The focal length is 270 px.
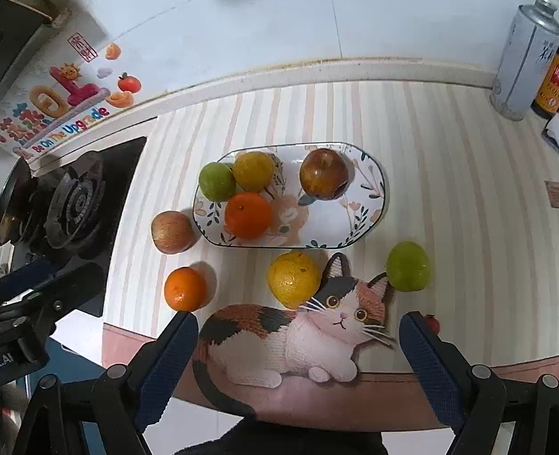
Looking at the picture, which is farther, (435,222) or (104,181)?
(104,181)

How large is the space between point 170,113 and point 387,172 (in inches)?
19.22

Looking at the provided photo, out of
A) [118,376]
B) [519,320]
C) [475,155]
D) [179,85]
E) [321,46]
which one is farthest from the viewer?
[179,85]

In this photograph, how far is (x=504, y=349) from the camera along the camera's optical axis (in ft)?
0.78

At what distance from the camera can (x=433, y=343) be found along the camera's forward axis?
0.08 meters

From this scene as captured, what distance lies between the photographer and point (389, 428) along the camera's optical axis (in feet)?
0.83

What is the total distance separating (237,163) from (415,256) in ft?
0.86

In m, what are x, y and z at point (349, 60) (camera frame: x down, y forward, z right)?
(-0.299, 0.415, 0.119)

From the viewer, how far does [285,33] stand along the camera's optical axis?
37.8cm

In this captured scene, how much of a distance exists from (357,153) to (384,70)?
202 millimetres

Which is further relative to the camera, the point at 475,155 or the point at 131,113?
the point at 131,113

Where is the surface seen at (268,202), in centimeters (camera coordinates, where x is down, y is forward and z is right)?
(-3.6, 39.7, -1.6)

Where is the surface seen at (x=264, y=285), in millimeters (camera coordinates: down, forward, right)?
(78, 365, -20)

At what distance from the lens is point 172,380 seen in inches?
3.33

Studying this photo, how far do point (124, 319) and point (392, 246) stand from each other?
45.2 centimetres

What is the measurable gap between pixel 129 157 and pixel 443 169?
62.7 cm

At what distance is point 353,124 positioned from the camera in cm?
41.4

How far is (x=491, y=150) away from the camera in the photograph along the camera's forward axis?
1.087 ft

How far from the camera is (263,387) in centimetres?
31.6

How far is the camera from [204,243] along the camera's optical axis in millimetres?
415

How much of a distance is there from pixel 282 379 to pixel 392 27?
550 mm

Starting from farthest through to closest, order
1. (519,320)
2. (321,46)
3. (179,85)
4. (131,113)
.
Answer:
(131,113) → (179,85) → (321,46) → (519,320)

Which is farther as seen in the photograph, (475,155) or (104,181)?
(104,181)
